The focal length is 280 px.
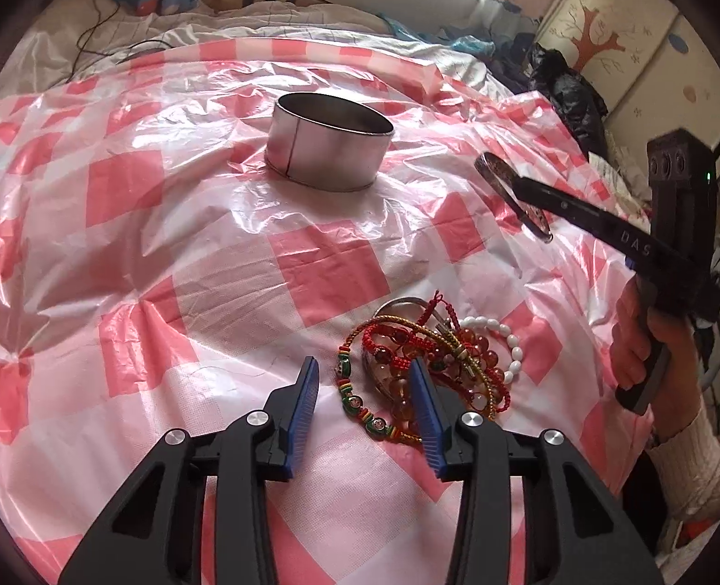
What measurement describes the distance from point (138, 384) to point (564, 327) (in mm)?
287

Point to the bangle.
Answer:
[506,193]

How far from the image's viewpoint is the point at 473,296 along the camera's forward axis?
7.50 inches

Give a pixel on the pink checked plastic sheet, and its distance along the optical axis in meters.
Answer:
(132, 270), 0.122 meters

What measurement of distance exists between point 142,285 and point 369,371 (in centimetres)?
13.4

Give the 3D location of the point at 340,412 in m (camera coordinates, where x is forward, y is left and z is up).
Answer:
(0.123, 0.009, -0.055)

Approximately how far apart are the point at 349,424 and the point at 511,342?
127 millimetres

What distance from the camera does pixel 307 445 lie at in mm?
105

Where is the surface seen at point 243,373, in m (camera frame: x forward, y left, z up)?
(0.116, 0.052, -0.036)

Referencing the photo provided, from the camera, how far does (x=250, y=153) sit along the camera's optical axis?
19.6 cm

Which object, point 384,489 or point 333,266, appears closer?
point 384,489

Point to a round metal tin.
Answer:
(328, 141)

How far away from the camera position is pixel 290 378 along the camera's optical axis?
4.92 inches

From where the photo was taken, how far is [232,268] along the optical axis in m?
0.136

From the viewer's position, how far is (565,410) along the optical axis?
14.9cm

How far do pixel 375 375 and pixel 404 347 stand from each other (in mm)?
21

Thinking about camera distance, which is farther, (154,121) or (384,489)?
(154,121)

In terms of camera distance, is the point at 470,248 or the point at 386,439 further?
the point at 470,248

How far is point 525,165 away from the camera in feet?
1.224

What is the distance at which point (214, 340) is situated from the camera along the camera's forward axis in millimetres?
121
